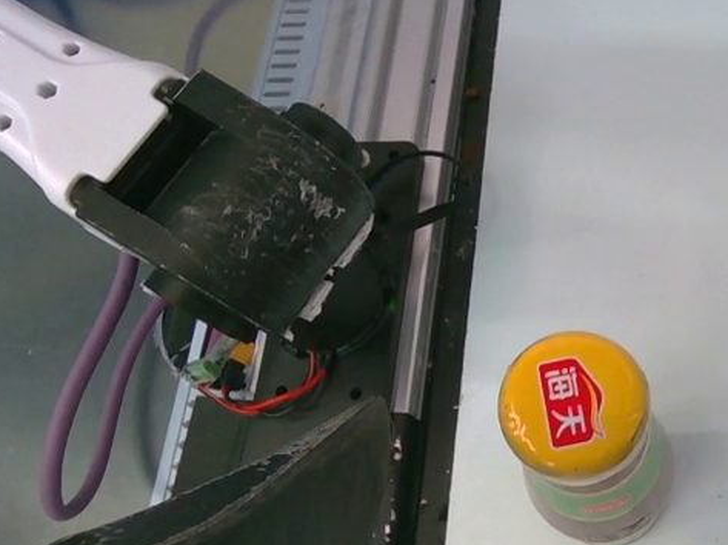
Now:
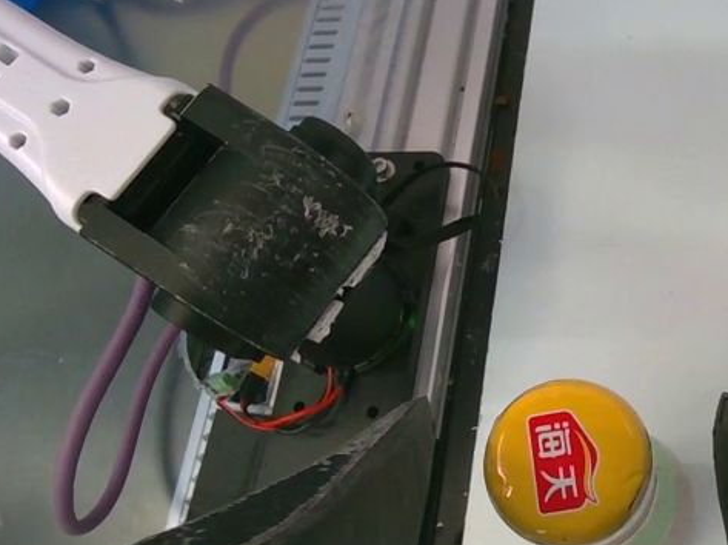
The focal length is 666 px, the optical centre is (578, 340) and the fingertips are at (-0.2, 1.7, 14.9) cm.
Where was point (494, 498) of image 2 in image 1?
[508, 437]
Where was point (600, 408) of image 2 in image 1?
[603, 354]
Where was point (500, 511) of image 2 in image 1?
[515, 448]
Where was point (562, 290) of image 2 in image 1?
[537, 272]
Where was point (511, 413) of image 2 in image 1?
[522, 362]
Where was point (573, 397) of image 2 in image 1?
[578, 346]
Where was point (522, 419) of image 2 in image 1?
[532, 366]
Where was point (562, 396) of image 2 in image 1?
[568, 345]
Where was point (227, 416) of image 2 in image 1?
[208, 401]
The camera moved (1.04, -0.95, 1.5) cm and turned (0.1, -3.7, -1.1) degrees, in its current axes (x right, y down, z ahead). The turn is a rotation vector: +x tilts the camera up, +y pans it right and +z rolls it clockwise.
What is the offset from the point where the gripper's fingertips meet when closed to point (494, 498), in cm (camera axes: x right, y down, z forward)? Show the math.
Same point in image 1: (508, 437)
Lens distortion: small
With the camera's turn undone = (508, 437) rotated by (-0.1, 3.7, 1.1) degrees = (549, 437)
Shift in y = 437 - 498 = -61 px
Pixels from centre = 437 - 340 = 97 px
Depth = (focal length * move down - pixels from centre * move ahead) / shift = (666 * (-0.95) - 97 * 1.5) / (-61) = (-632.7 - 145.5) / (-61) = -778.2 / (-61) = 12.8 cm
Right of the camera = (x - centre x) * depth / focal length = (494 - 578) * 12.8 / 666 = -1.6 cm
Down from the camera = (y - centre y) * depth / focal length = (498 - 340) * 12.8 / 666 = 3.0 cm
From the fingertips = (right, down, depth) - fingertips = (-1.6, 3.0, 12.8) - (-0.2, 1.7, 14.9) = (-1.4, 1.3, -2.1) cm
If I closed now, would that point be between the fingertips? yes
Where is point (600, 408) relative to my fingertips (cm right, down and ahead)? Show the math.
Same point in image 1: (603, 354)
Lens distortion: small
With the camera's turn undone = (603, 354) rotated by (-0.1, 3.7, 1.1) degrees = (646, 356)
Shift in y = 356 - 408 = -52 px
Pixels from centre = 356 - 340 = 16 px
Depth = (focal length * move down - pixels from centre * move ahead) / shift = (666 * (-0.95) - 16 * 1.5) / (-52) = (-632.7 - 24) / (-52) = -656.7 / (-52) = 12.6 cm
Right of the camera = (x - centre x) * depth / focal length = (600 - 578) * 12.6 / 666 = 0.4 cm
Down from the camera = (y - centre y) * depth / focal length = (408 - 340) * 12.6 / 666 = 1.3 cm
From the fingertips = (right, down, depth) - fingertips = (0.4, 1.3, 12.6) - (-0.2, 1.7, 14.9) = (0.6, -0.4, -2.3) cm
If I closed now, would that point be between the fingertips? no
